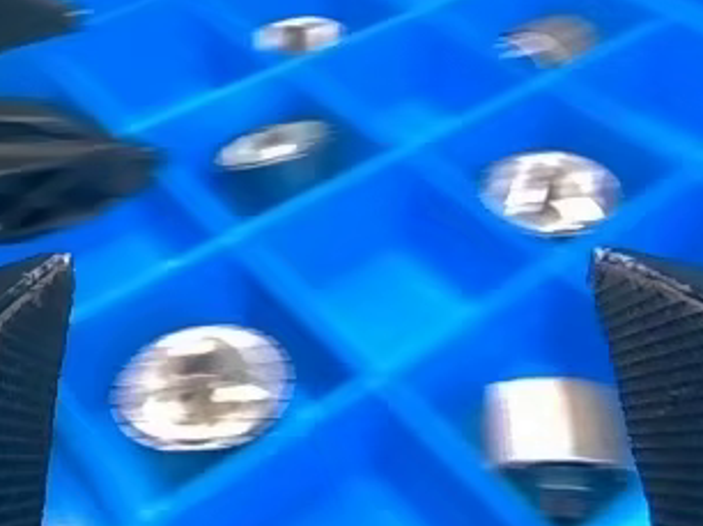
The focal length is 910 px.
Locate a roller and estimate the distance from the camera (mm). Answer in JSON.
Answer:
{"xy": [198, 384], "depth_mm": 197}

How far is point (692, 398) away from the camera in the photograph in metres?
0.090

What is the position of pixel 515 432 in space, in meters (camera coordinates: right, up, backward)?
(0.032, -0.034, -0.194)

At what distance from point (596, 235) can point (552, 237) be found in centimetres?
1.8

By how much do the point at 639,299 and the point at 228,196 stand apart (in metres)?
0.168

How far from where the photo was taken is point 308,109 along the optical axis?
0.274 m

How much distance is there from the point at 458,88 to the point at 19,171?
17.6 cm

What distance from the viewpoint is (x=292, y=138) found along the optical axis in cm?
25.9

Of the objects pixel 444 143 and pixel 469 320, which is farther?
pixel 444 143

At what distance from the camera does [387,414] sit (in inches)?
7.73

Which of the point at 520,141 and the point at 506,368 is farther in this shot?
the point at 520,141

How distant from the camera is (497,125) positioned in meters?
0.265

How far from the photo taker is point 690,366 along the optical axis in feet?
0.296

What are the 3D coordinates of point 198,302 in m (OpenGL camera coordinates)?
(-0.037, -0.009, -0.215)

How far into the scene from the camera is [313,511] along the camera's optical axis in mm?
196

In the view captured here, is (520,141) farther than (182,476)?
Yes

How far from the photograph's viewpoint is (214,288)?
0.216 m

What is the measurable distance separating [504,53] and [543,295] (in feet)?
0.321
